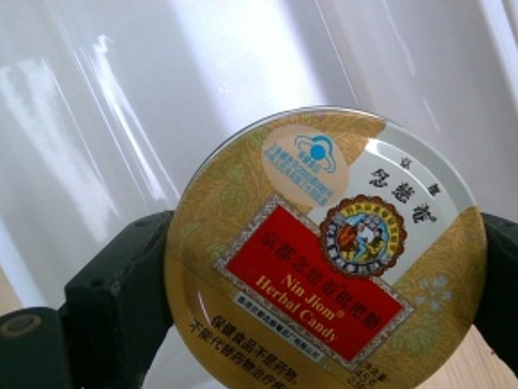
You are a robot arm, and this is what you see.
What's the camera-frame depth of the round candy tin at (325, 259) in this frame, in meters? Approx. 0.08 meters.
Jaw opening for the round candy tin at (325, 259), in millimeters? Approx. 66 millimeters.
